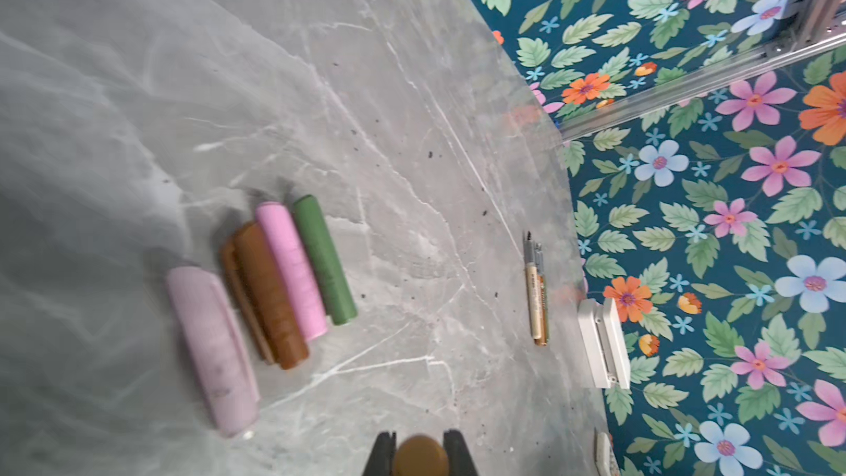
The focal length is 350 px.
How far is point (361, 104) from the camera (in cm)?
22.5
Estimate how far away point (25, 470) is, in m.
0.090
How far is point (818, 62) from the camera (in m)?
0.592
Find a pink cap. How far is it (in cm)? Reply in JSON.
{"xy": [274, 219], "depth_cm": 14.9}
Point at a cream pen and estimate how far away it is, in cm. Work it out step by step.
Location: (528, 245)
Edge pixels: (529, 232), (537, 340)
Size in pixels = √((537 - 529)² + (340 - 232)²) = 108 px
Actual size ≈ 12.5 cm
Depth = focal length · actual size / size in pixels = 350 · 12.5 / 108 = 40.5 cm
